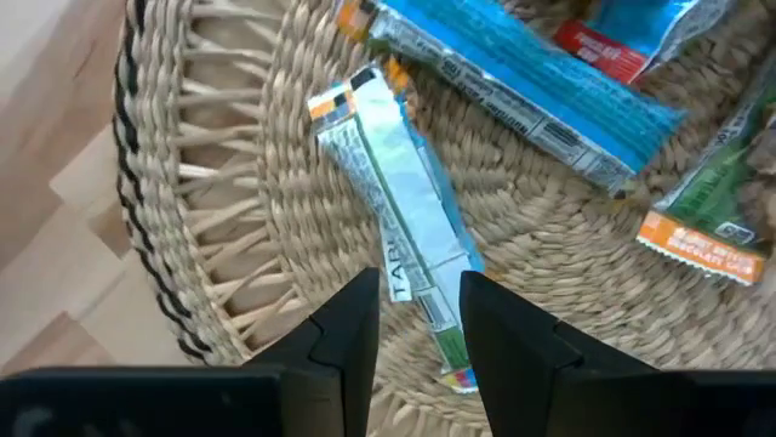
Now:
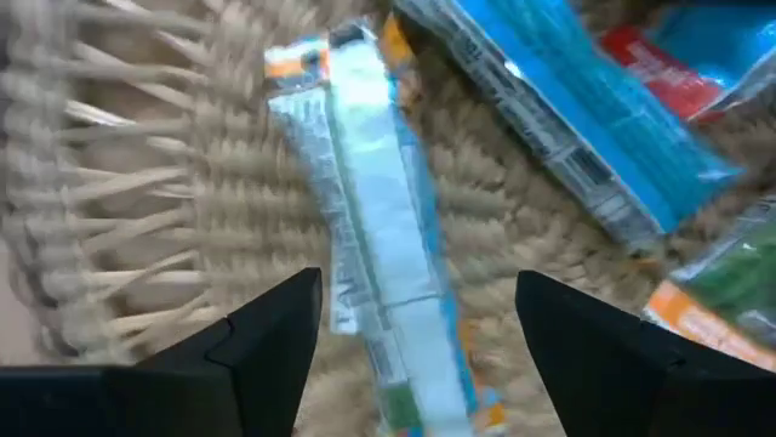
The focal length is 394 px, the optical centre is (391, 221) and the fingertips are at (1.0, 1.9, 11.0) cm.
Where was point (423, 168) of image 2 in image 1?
[436, 161]
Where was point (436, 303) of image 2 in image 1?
[466, 259]
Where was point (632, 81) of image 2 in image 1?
[578, 64]
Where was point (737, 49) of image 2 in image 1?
[652, 24]
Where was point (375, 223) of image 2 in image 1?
[408, 208]
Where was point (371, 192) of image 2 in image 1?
[401, 185]
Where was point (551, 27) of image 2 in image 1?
[505, 41]
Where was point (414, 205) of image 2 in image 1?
[435, 189]
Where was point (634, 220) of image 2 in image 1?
[607, 167]
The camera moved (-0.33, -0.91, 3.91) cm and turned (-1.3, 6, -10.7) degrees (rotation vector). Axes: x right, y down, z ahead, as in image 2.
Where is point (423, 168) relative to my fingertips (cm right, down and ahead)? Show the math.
In image 1: (436, 161)
Lens distortion: small
Without the rotation = (436, 161) rotated by (1.3, -6, 10.7) degrees = (406, 158)
Parallax in x = 406 - 423 = -17 px
Pixels from centre = 406 - 391 = 15 px
Depth = (focal length * move right - pixels from centre * move ahead) / parallax = (394 * (-0.33) - 15 * 3.91) / (-17) = (-130.02 - 58.65) / (-17) = -188.67 / (-17) = 11.1 cm
Right of the camera = (x - centre x) * depth / focal length = (423 - 391) * 11.1 / 394 = 0.9 cm
Down from the camera = (y - centre y) * depth / focal length = (168 - 221) * 11.1 / 394 = -1.5 cm
From the fingertips = (right, down, depth) - fingertips = (0.9, -1.5, 11.1) - (1.0, 1.9, 11.0) = (-0.1, -3.4, 0.1) cm
Would closing now pinch that exact spot? no
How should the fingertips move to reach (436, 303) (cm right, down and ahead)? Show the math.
In image 1: (466, 259)
Lens distortion: small
Without the rotation = (466, 259) rotated by (1.3, -6, 10.7) degrees = (417, 259)
Parallax in y = 259 - 303 = -44 px
Pixels from centre = 259 - 221 = 38 px
Depth = (focal length * move down - pixels from centre * move ahead) / parallax = (394 * (-0.91) - 38 * 3.91) / (-44) = (-358.54 - 148.58) / (-44) = -507.12 / (-44) = 11.5 cm
Right of the camera = (x - centre x) * depth / focal length = (436 - 391) * 11.5 / 394 = 1.3 cm
Down from the camera = (y - centre y) * depth / focal length = (303 - 221) * 11.5 / 394 = 2.4 cm
From the fingertips = (right, down, depth) - fingertips = (1.3, 2.4, 11.5) - (1.0, 1.9, 11.0) = (0.3, 0.5, 0.5) cm
Would closing now pinch that exact spot? yes
